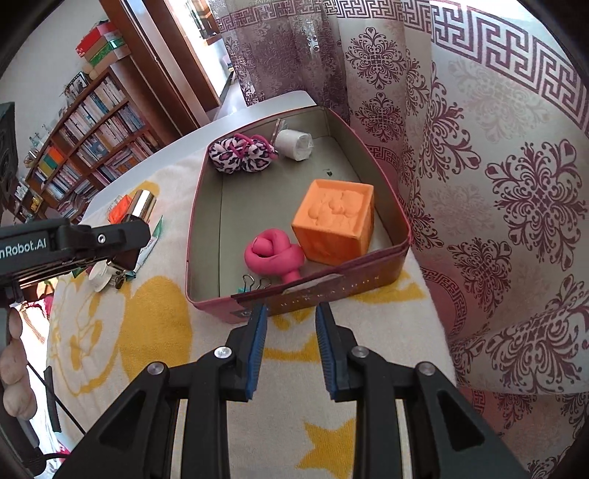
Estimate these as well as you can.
Work out how far the binder clip at x=251, y=281 is from the camera's viewpoint. Tell me briefly. -> 21.9 cm or so.
Tell me: the spot at pixel x=348, y=177 or the spot at pixel x=106, y=255, which is nearer the camera? Tell me briefly. -> The spot at pixel x=106, y=255 is nearer.
Let me know the depth of the spot at pixel x=367, y=269. Tell me briefly. -> Its depth is about 14.7 cm.
